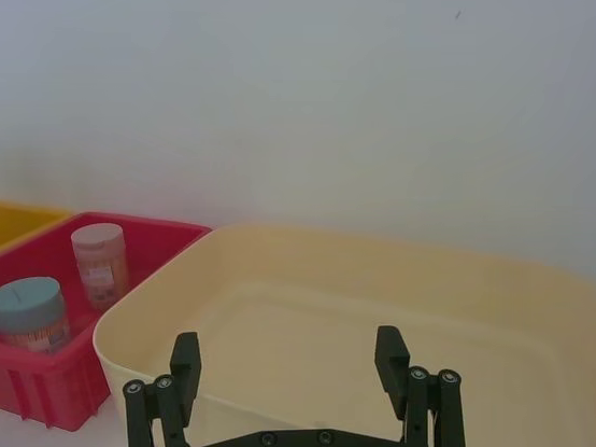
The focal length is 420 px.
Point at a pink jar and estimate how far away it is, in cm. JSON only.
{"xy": [98, 242], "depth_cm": 40.2}
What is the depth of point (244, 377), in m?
0.355
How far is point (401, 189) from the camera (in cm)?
41.6
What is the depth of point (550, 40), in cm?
33.1
